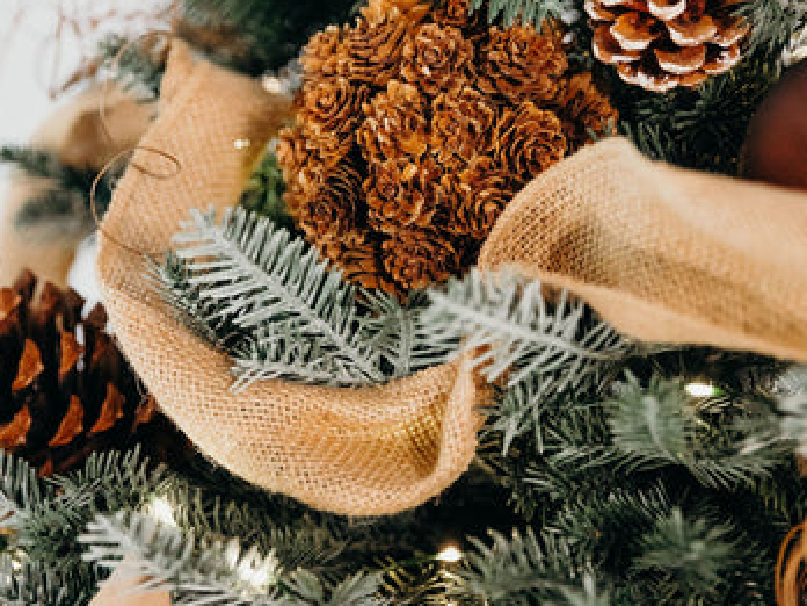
I'd like to know the width of the pine cone ornament near [425, 131]. In cm, please. Tell me briefly. -> Something like 11.3 centimeters.
how far away is the snow-tipped pine cone near [671, 1] from the pine cone ornament near [425, 131]
In cm, please. Tell me briefly. -> Estimated: 9.4 centimeters.
